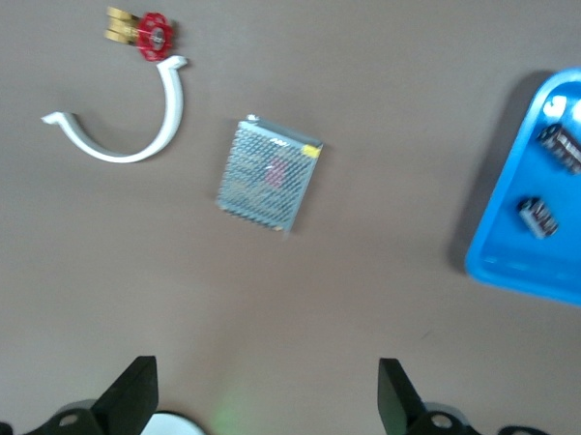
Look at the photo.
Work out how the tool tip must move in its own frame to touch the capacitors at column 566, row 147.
right by 323 mm; up by 140 mm; forward by 272 mm
